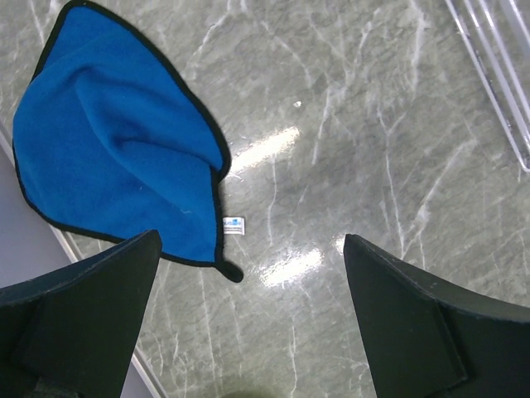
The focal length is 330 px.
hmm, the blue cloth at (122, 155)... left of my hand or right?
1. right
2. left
2
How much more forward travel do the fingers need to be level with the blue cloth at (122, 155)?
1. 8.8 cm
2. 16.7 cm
2
